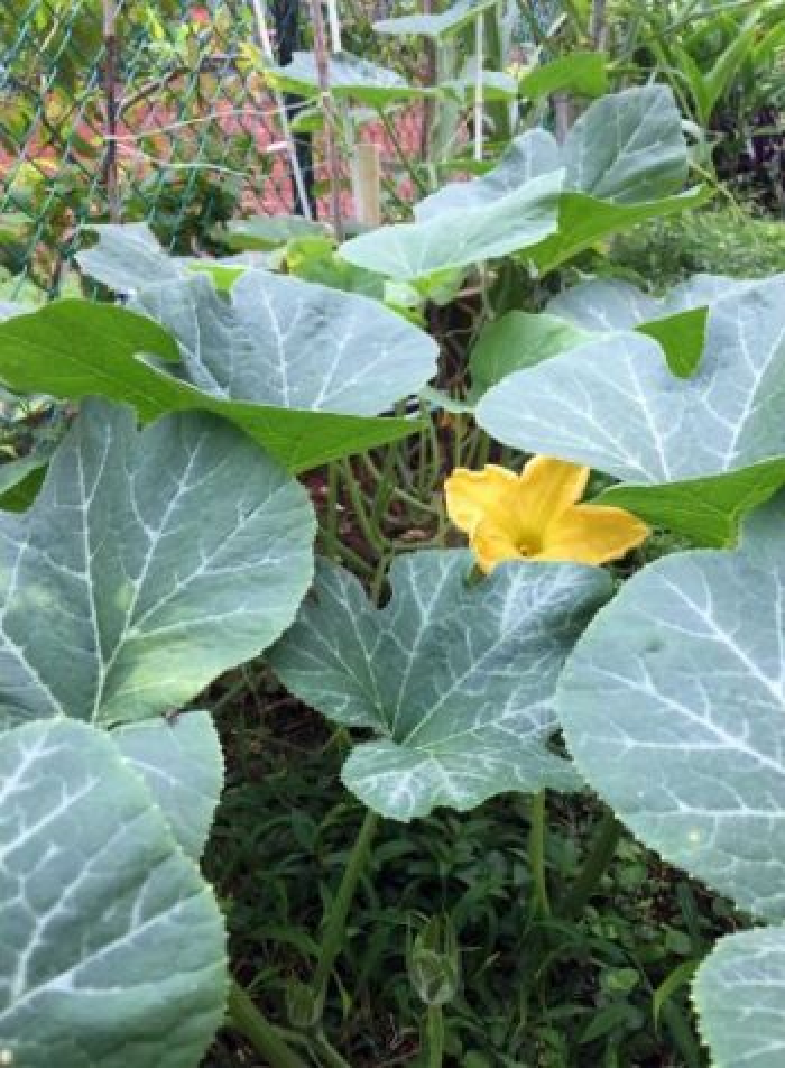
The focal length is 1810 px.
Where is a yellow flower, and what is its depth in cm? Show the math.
Location: (537, 514)
Opposite edges: (447, 499), (647, 535)
Size in pixels = √((647 - 447)² + (535 - 499)²) = 203 px
Actual size ≈ 14.2 cm
Distance from the camera = focal length × actual size / size in pixels = 1810 × 14.2 / 203 = 126.6 cm
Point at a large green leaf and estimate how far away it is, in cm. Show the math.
Location: (570, 180)
Opposite edges: (359, 265), (682, 135)
Size in pixels = √((682 - 359)² + (265 - 135)²) = 348 px
Actual size ≈ 30.9 cm
Distance from the camera = focal length × actual size / size in pixels = 1810 × 30.9 / 348 = 160.7 cm
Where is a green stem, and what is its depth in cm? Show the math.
Location: (342, 907)
Opposite edges: (319, 1010), (371, 811)
Size in pixels = √((371 - 319)² + (1010 - 811)²) = 206 px
Actual size ≈ 13.3 cm
Distance from the camera = focal length × actual size / size in pixels = 1810 × 13.3 / 206 = 116.9 cm
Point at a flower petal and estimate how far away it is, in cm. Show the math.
Location: (593, 535)
Opposite edges: (534, 557), (647, 528)
Size in pixels = √((647 - 534)² + (557 - 528)²) = 117 px
Actual size ≈ 8.0 cm
Distance from the camera = focal length × actual size / size in pixels = 1810 × 8.0 / 117 = 123.8 cm
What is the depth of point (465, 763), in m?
1.06
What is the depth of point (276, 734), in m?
1.47
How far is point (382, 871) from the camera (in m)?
1.30
